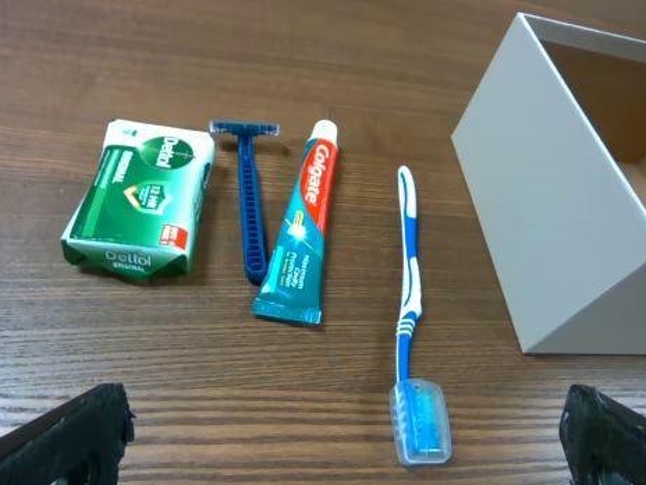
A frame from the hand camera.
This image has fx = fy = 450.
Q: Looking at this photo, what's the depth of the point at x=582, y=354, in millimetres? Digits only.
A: 255
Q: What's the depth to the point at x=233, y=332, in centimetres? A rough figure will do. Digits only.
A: 22
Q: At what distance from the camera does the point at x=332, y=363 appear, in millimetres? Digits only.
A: 223
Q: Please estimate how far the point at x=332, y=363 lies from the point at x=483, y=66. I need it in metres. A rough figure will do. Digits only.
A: 0.35
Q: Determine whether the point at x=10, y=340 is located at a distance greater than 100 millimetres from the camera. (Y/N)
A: Y
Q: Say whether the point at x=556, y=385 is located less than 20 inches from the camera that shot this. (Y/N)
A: Y
